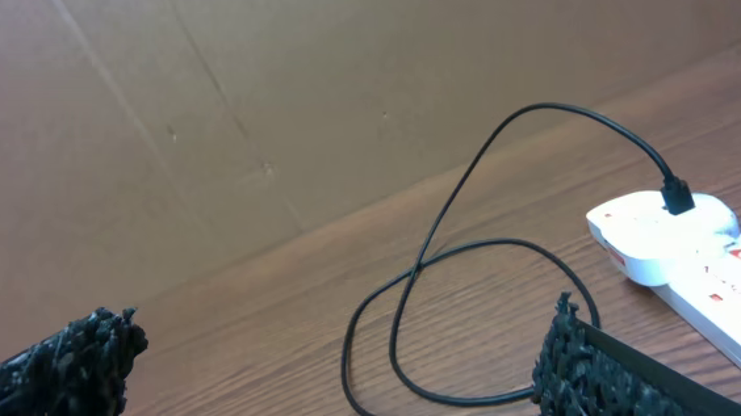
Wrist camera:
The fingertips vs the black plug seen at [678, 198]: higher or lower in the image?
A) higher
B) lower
B
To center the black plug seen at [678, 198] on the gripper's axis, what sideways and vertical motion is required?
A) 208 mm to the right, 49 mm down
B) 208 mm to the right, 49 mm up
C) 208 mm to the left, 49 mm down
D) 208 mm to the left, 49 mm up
A
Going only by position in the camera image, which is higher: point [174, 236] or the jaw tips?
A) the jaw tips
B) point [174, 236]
B
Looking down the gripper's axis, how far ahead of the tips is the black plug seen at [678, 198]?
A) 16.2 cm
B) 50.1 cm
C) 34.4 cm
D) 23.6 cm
A
